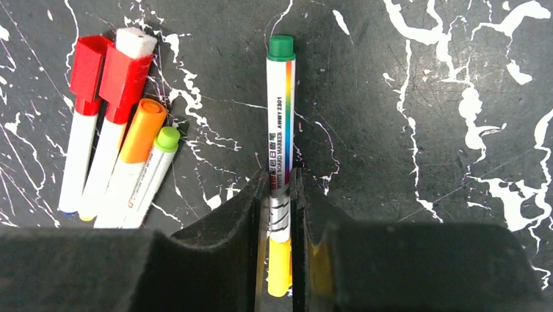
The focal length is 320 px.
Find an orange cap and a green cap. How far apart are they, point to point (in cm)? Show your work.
Orange cap: at (150, 116), depth: about 13.5 cm
Green cap: at (281, 41), depth: about 11.3 cm
Offset in the image plane: about 6.2 cm
Depth offset = 13.5 - 11.3 = 2.2 cm
Straight-line distance = sqrt(offset in the image plane^2 + depth offset^2) = sqrt(6.2^2 + 2.2^2) = 6.6 cm
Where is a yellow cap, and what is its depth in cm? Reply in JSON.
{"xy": [279, 252], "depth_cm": 16.6}
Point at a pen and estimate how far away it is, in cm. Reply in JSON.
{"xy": [91, 46], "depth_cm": 12.0}
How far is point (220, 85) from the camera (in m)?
0.13
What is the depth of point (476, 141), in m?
0.13
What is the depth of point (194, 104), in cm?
14.0
